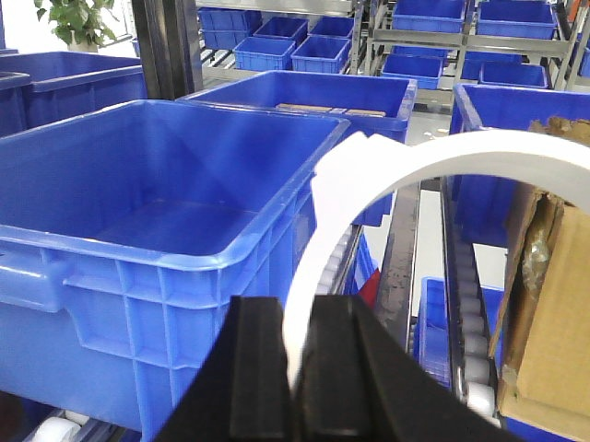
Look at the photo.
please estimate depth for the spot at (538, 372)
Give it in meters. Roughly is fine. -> 0.34 meters
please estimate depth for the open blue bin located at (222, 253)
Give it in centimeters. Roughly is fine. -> 26 centimeters
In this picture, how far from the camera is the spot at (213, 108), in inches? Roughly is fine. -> 26 inches
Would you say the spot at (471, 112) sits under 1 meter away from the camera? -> yes
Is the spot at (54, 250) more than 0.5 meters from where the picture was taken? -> no
